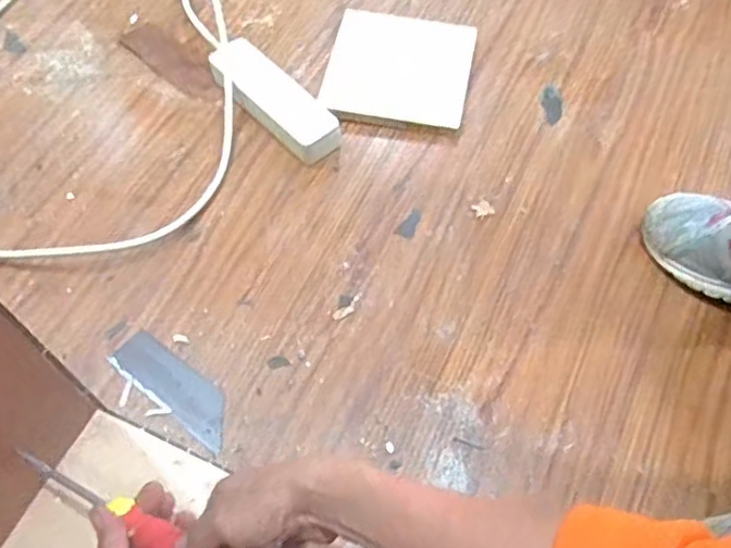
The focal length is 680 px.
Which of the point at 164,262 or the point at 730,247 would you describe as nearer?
the point at 730,247

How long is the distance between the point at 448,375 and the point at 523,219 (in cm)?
21.9

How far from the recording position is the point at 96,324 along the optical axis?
0.726m

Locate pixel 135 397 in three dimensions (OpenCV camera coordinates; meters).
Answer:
(-0.235, 0.127, 0.682)

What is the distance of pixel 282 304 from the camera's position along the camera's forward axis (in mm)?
737

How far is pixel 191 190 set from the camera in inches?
32.20

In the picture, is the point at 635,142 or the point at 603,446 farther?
the point at 635,142

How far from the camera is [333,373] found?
696 millimetres

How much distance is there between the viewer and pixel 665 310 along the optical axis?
0.733 metres

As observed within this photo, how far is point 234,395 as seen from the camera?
2.235 ft

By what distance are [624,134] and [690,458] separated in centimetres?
41.4

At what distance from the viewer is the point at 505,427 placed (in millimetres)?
662

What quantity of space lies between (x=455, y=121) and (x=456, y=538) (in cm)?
60.1

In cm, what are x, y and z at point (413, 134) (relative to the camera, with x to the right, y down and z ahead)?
(5.9, -17.0, 85.3)

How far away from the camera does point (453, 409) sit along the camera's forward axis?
0.675 m

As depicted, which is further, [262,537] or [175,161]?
[175,161]

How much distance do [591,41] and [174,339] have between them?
2.217 feet

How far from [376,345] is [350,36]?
1.437 ft

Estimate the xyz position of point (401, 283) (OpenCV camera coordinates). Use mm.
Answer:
(40, 12, 753)

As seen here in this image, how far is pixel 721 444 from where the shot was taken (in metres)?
0.652

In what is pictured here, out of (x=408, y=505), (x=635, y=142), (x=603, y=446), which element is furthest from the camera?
(x=635, y=142)

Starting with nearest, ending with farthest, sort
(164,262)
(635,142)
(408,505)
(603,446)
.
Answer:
(408,505), (603,446), (164,262), (635,142)

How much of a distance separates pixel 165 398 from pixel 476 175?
0.440 m
